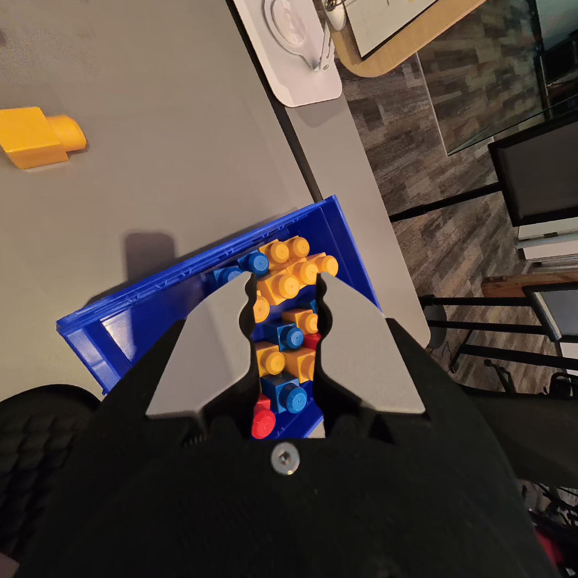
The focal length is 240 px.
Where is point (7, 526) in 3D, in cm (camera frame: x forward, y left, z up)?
(19.4, 22.6, -19.0)

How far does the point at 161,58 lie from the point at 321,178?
259mm

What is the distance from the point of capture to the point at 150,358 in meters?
0.078

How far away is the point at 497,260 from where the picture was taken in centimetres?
278.6

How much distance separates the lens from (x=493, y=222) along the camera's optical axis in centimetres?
279.6

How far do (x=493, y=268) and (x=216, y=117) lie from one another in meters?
3.391

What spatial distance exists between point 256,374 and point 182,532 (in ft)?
0.124

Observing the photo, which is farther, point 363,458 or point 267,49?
point 267,49

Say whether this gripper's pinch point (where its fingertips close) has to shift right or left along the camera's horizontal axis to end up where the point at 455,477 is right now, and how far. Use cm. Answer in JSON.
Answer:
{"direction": "right", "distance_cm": 3.6}

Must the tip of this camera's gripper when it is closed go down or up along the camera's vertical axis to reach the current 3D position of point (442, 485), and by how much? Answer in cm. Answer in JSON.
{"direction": "down", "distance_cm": 4.4}

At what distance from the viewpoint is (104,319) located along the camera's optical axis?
0.246 metres

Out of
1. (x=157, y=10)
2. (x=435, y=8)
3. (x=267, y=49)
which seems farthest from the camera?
(x=267, y=49)

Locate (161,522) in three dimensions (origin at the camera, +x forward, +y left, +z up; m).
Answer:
(0.042, 0.022, -0.040)

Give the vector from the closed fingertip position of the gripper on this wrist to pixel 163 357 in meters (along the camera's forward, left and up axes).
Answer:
(-0.067, 0.039, -0.029)

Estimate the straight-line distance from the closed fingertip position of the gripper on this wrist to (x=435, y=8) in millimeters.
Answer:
302

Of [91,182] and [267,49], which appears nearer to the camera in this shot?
[91,182]

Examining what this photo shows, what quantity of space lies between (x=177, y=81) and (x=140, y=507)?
0.401m

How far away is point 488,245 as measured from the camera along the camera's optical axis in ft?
8.772

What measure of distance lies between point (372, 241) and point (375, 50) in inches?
11.31

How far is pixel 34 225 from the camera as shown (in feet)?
0.733

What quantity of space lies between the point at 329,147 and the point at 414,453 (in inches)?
18.78

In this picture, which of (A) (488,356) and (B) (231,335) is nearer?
(B) (231,335)

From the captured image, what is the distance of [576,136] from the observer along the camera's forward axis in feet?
1.621

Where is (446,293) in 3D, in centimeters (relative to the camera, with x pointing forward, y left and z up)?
(209.7, -136.0, -3.8)

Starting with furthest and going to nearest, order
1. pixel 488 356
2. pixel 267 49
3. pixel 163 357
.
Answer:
pixel 488 356 → pixel 267 49 → pixel 163 357

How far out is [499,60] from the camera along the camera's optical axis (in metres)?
3.166

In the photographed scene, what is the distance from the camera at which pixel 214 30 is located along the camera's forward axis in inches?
12.70
